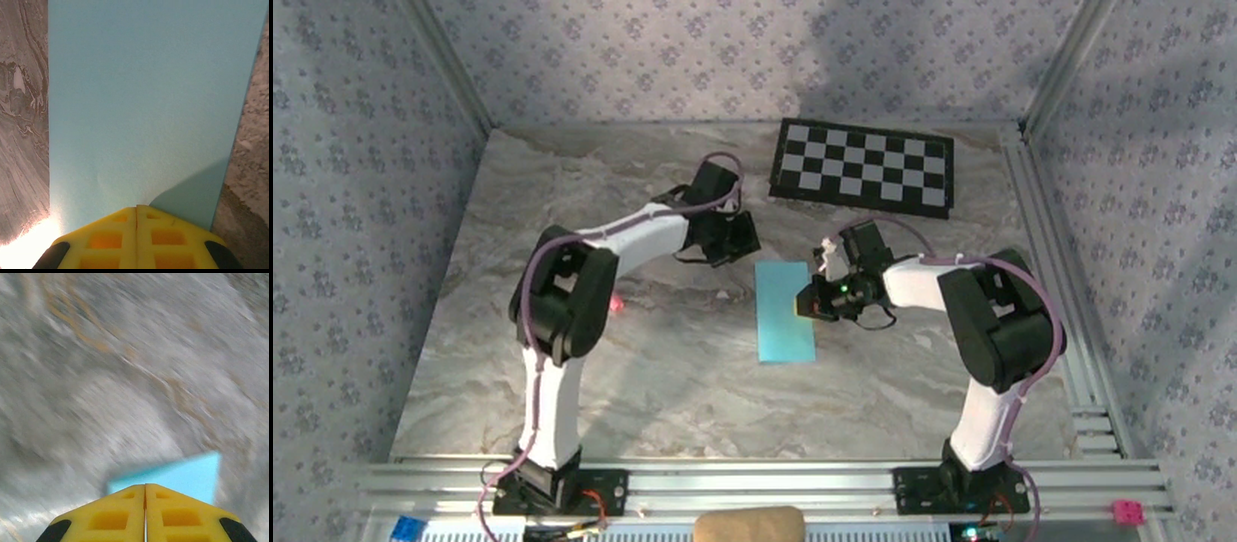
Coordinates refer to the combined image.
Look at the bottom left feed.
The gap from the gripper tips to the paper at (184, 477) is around 71mm.
